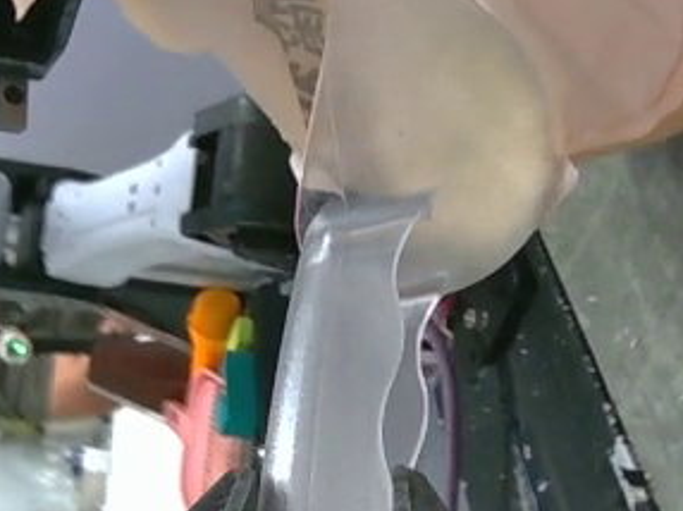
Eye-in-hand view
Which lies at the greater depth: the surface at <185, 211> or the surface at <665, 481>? The surface at <185, 211>
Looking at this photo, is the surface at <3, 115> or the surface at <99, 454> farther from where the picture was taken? The surface at <99, 454>
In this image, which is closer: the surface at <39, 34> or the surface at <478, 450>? The surface at <39, 34>
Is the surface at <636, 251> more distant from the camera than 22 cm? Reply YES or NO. YES
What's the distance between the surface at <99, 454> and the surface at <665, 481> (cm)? Approximately 283.9 cm
